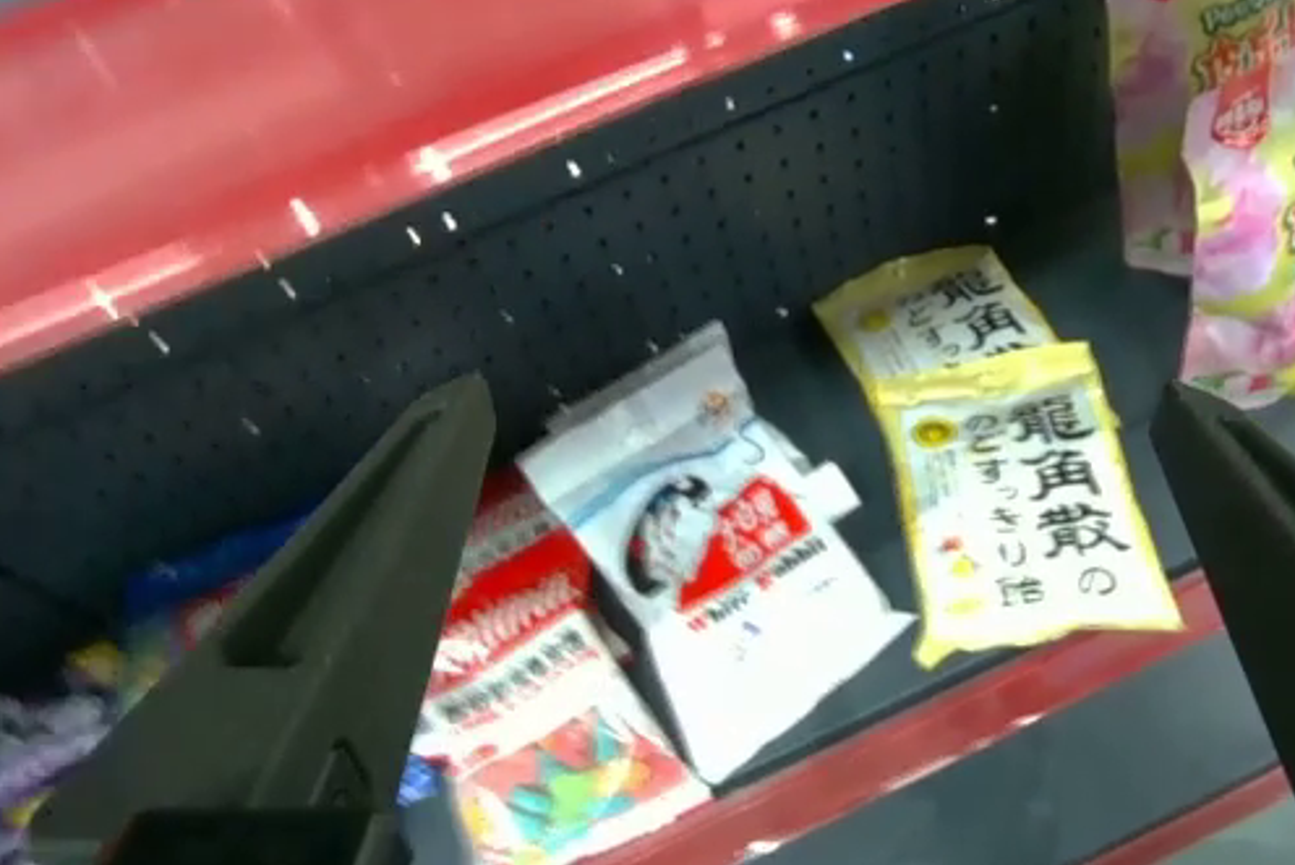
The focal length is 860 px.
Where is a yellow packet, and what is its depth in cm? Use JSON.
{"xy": [1035, 560], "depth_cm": 45.2}
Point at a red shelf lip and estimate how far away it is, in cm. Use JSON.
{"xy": [204, 108], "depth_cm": 12.0}
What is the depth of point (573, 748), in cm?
44.5
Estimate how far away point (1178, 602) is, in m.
0.456
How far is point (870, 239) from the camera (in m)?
0.595
